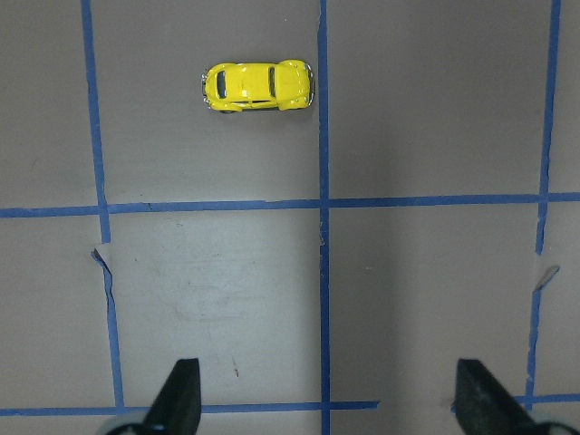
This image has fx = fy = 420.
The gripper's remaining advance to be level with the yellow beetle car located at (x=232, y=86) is 0.27 m.
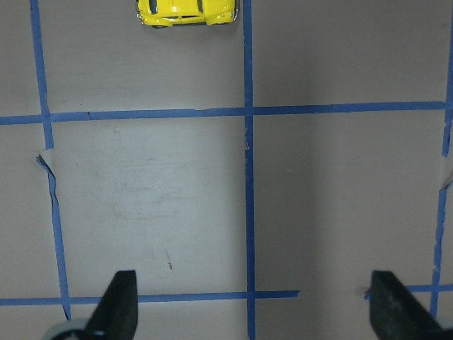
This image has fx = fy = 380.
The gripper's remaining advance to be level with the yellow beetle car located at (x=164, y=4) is 0.27 m.
